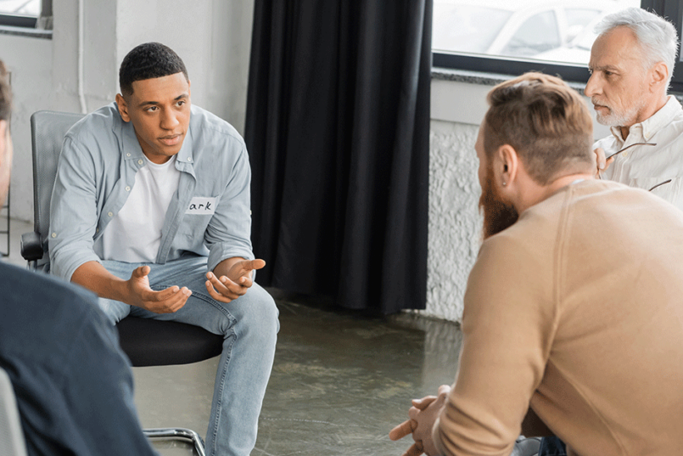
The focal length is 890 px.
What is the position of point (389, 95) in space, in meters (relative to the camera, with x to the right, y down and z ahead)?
(0.20, -0.56, 3.75)

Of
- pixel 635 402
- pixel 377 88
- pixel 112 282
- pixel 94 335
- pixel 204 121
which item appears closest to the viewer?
pixel 94 335

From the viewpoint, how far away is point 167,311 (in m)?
2.05

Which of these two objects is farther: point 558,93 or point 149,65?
point 149,65

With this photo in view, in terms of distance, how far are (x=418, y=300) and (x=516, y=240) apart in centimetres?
252

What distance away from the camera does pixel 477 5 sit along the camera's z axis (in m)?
3.90

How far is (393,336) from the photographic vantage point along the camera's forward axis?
3670mm

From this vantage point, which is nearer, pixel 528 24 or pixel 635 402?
pixel 635 402

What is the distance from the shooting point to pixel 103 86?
13.6 feet

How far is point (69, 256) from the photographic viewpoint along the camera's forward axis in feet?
7.08

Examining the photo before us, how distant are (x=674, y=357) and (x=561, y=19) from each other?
266 cm

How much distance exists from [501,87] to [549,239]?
28 centimetres

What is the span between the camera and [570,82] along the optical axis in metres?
3.62

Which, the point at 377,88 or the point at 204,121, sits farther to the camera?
the point at 377,88

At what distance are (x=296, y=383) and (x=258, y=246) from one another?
1.05 m

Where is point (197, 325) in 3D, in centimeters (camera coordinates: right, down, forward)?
(-36, 24, 220)

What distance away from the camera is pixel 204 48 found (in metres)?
4.18

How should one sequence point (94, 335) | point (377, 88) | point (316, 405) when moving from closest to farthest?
point (94, 335) < point (316, 405) < point (377, 88)

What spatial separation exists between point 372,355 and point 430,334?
0.39m

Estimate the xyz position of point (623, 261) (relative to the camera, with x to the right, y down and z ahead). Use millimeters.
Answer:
(413, 50, 1323)

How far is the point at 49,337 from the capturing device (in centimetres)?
99

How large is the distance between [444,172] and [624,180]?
1545 millimetres

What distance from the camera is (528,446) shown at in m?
1.72
